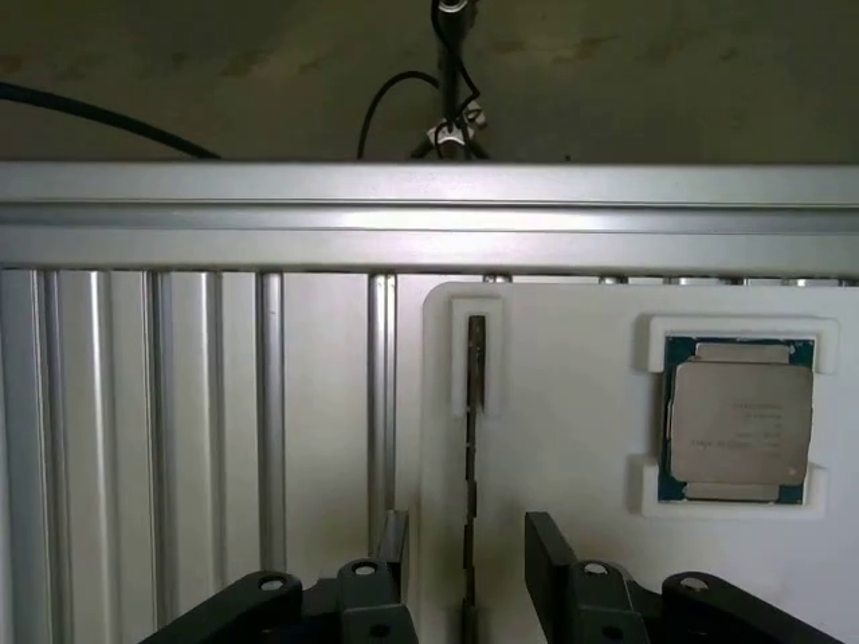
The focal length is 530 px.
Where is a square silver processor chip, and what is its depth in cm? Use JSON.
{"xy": [741, 415], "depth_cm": 16.1}
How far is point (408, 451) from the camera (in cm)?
18.6
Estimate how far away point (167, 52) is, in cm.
103.3
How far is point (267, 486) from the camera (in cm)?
18.9
